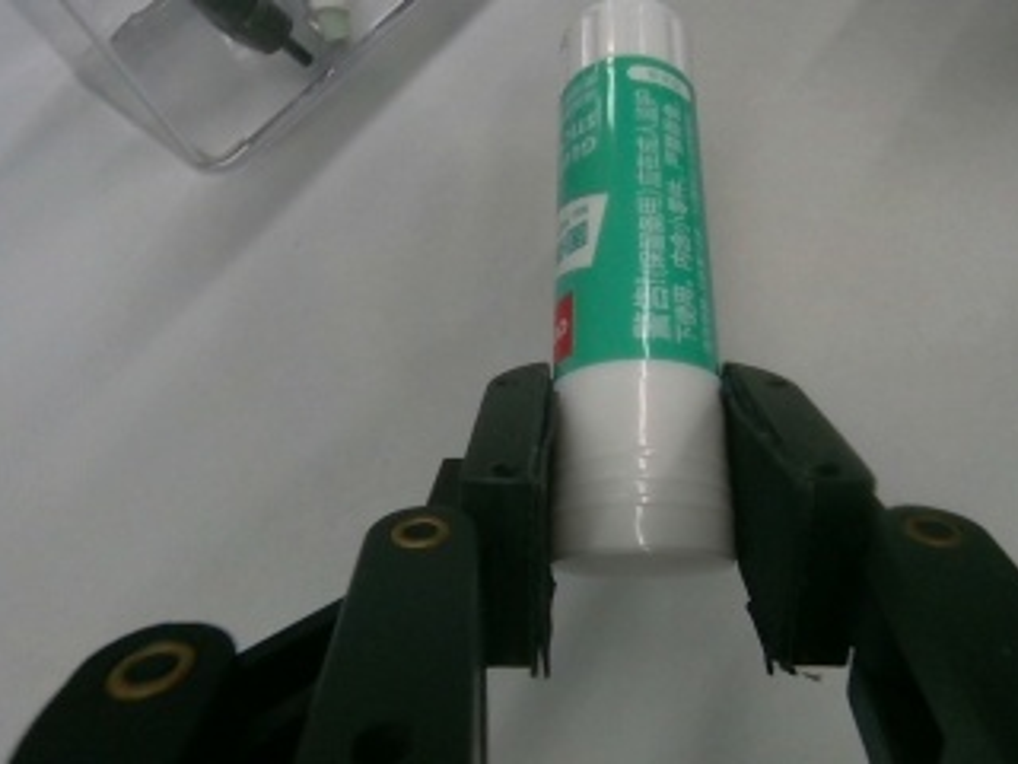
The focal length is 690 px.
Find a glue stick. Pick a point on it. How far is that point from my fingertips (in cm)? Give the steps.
Where the fingertips would meet: at (626, 428), depth ≈ 11.4 cm
Glue stick: at (637, 472), depth ≈ 7.6 cm
Forward = object depth - fingertip depth = 7.6 - 11.4 = -3.8 cm
Right of the fingertips ≈ -0.2 cm
Down from the fingertips ≈ 0.3 cm
Straight-line distance = √(forward² + right² + down²) = √((-3.8)² + (-0.2)² + 0.3²) = 3.8 cm
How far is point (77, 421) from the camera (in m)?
0.151
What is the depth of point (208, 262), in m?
0.164
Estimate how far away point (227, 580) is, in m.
0.139
